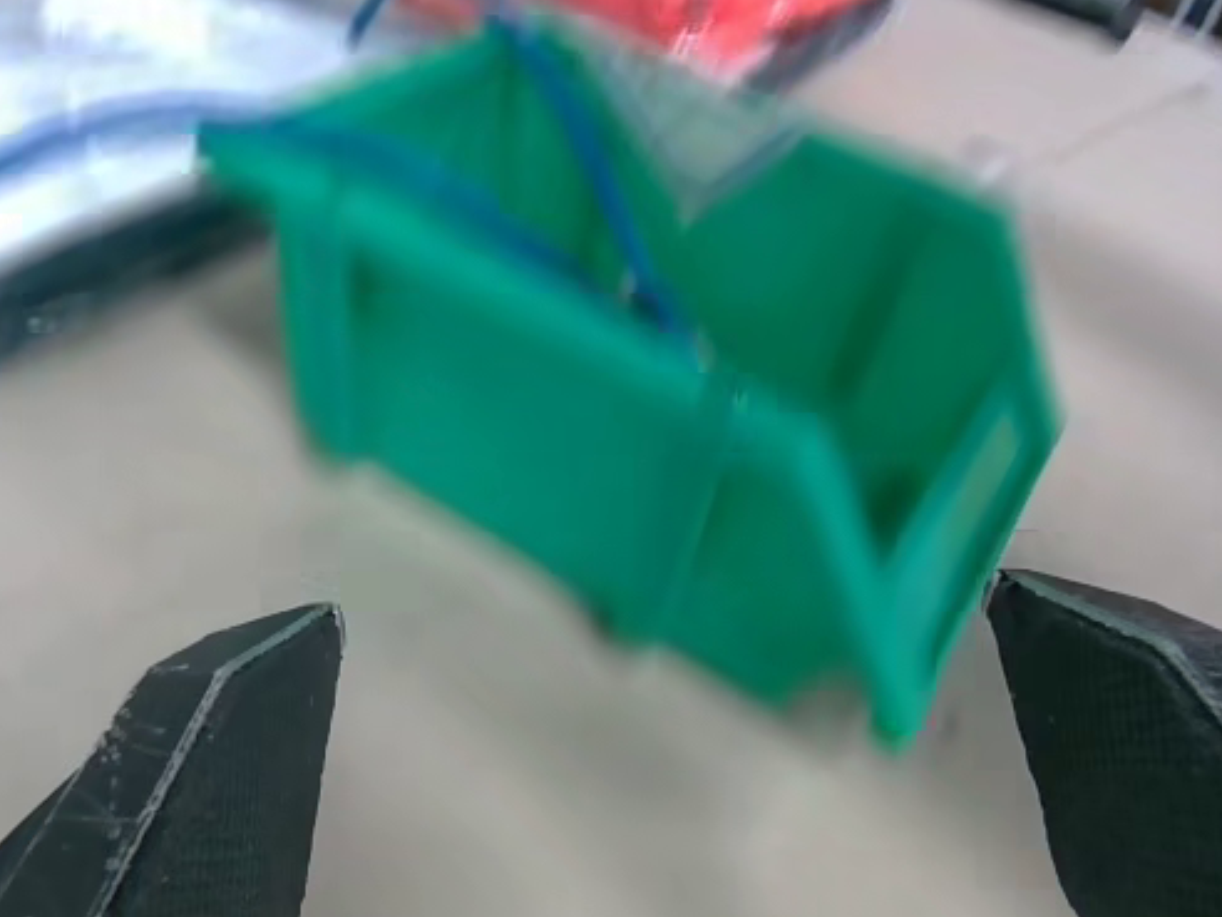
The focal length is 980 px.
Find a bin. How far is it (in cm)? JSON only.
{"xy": [781, 498], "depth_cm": 17.2}
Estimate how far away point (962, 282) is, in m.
0.231
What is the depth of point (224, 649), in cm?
8.0
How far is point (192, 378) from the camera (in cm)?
26.5
